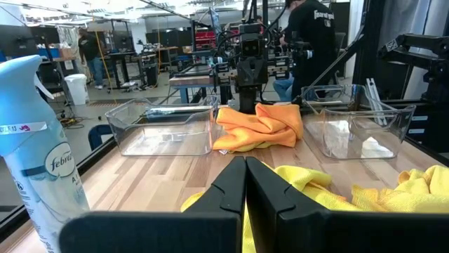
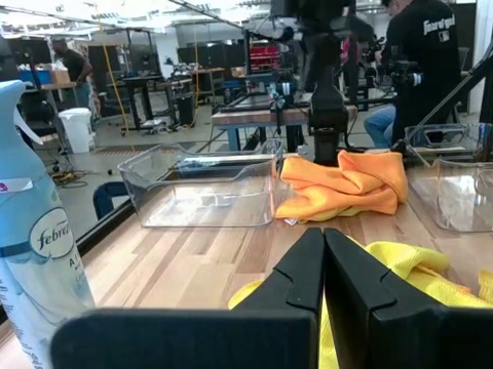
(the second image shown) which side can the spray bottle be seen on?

left

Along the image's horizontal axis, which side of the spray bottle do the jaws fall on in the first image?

right

